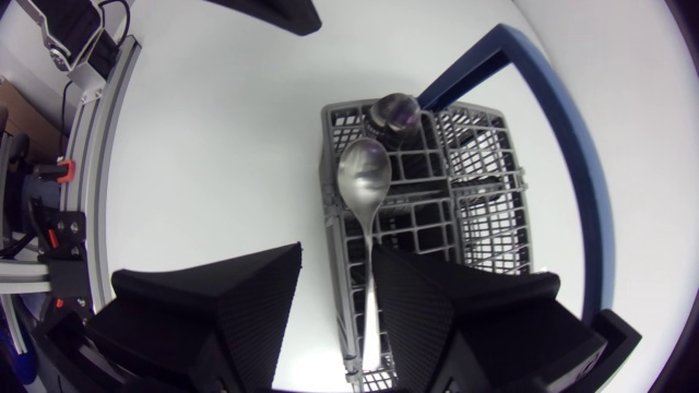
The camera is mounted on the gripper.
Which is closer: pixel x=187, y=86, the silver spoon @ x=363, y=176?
The silver spoon @ x=363, y=176.
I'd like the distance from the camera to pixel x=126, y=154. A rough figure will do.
23 centimetres.
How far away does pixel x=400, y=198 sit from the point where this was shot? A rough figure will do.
14 centimetres.
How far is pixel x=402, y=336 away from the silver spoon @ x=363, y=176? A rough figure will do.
7 centimetres.
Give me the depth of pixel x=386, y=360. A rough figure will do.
12 centimetres.
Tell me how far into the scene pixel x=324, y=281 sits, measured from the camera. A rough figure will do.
24 centimetres.
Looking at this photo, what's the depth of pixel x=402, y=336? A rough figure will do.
7 centimetres.
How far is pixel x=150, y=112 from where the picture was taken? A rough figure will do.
25 centimetres.
